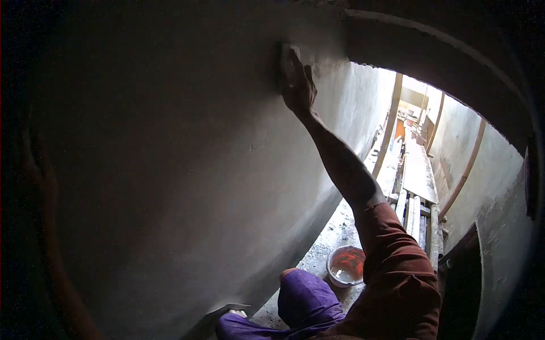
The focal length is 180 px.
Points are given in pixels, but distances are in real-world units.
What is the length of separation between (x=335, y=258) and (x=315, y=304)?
0.426 m

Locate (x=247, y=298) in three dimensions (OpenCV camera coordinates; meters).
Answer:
(-0.139, 0.729, 0.840)

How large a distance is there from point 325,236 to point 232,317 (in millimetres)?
760

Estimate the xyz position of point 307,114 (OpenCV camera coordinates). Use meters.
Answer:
(0.091, -0.155, 0.417)

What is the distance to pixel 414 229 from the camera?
2.775 ft

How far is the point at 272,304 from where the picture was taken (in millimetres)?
709

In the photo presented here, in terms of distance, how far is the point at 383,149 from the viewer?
112.0 centimetres

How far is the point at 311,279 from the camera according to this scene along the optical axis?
1.904 ft

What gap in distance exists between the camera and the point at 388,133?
107.4cm

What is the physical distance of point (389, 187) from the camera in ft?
4.475

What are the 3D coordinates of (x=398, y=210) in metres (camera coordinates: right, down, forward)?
(0.961, 0.265, 1.038)

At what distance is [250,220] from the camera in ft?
1.867

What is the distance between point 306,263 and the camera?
35.84 inches

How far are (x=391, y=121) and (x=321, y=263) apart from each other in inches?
42.67

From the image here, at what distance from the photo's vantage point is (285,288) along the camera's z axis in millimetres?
554
